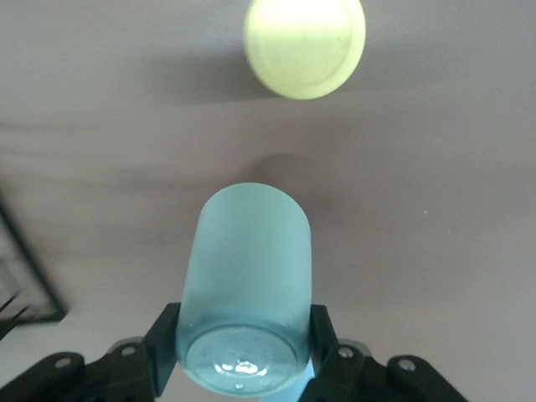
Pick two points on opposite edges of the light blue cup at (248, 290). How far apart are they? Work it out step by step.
True size: about 5.7 cm
Endpoints: (184, 288), (311, 292)
Size in pixels = sqrt((311 - 184)^2 + (292 - 288)^2) = 127 px
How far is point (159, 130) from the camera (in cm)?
25.4
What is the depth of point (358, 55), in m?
0.15
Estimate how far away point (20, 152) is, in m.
0.27
